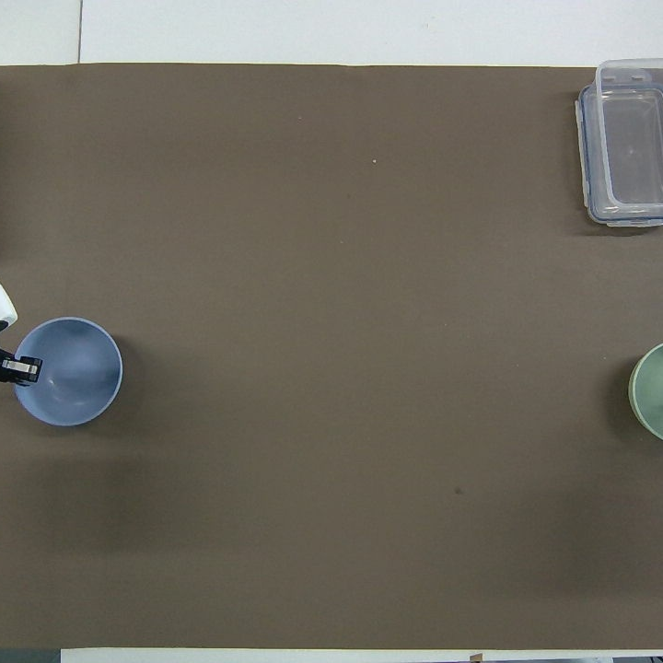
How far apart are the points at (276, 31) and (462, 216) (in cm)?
38.0
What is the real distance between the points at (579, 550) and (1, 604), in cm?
75.2
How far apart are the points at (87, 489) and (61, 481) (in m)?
0.035
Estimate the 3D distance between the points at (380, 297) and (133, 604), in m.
0.517
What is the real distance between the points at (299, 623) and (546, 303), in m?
0.535
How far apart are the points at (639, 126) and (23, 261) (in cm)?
87.9
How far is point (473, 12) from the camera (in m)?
0.916
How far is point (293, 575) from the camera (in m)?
0.819
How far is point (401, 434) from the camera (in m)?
0.843
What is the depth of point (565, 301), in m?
0.865
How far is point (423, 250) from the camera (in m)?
0.873
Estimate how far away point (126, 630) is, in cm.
81.4
